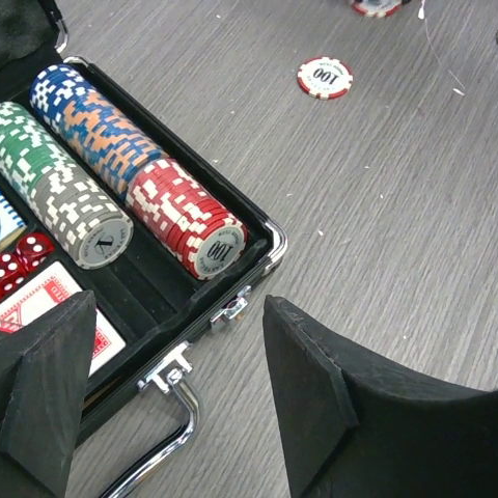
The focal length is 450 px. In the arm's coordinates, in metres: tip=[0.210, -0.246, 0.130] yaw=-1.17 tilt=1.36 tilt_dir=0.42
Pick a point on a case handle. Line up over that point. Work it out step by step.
Case handle: pixel (165, 376)
Where the gripper would land: (192, 365)
Error right in the picture: about -0.013 m
Error up in the picture: about -0.005 m
Picture right, in the arm's axes = (cos(yaw), sin(yaw)) = (cos(-1.17), sin(-1.17)) = (0.390, -0.921)
Picture up, in the arm's axes = (-sin(yaw), cos(yaw)) = (0.921, 0.390)
Move = error right * picture right + error up * picture up = -0.013 * (0.390, -0.921) + (-0.005) * (0.921, 0.390) = (-0.010, 0.010) m
Target = tip + move = (0.210, -0.246) + (-0.010, 0.010) = (0.200, -0.236) m
Length of the move = sqrt((-0.010)^2 + 0.010^2) = 0.014 m
Lined up to begin with (within 0.02 m)? 0.014 < 0.02, so yes
